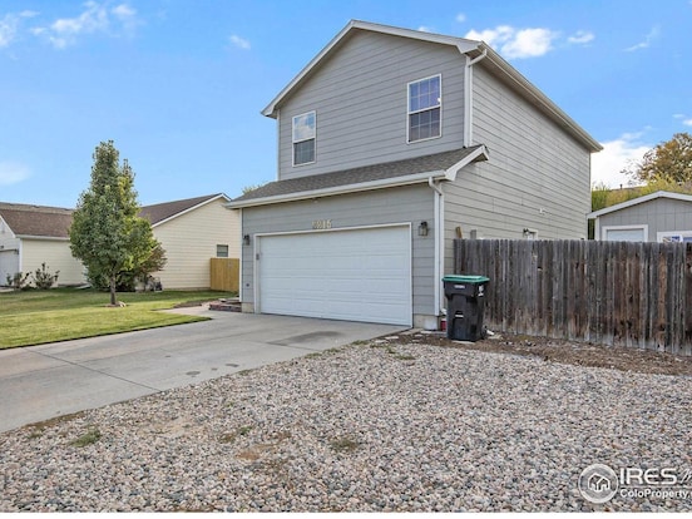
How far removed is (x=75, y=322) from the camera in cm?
977

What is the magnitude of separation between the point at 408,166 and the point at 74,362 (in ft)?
23.4

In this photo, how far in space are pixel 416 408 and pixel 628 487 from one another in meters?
1.74

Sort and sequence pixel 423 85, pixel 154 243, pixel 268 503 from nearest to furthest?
pixel 268 503 → pixel 423 85 → pixel 154 243

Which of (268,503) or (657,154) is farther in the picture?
(657,154)

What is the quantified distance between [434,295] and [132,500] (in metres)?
6.73

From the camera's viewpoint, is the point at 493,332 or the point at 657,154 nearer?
the point at 493,332

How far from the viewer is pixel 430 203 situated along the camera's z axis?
27.8 feet

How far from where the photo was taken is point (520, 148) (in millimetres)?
11523

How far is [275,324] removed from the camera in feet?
31.4

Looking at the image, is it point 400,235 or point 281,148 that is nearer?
point 400,235

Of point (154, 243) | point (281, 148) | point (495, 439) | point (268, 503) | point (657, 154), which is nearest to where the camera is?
point (268, 503)

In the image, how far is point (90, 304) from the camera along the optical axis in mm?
14929

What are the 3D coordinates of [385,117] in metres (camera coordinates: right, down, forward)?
(0.96, -3.49, 10.54)

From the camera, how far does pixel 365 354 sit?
640 cm

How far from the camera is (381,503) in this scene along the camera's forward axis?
2.43 meters

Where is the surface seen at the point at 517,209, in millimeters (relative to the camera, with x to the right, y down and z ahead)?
(4429, -1284, 11282)

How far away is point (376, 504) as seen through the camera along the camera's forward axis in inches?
95.4

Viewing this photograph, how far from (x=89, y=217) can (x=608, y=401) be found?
15350 mm

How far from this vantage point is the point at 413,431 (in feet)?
11.4

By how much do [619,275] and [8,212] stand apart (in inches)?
1124

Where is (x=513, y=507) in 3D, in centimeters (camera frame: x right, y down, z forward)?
(92, 137, 241)

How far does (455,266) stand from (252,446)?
6.38m
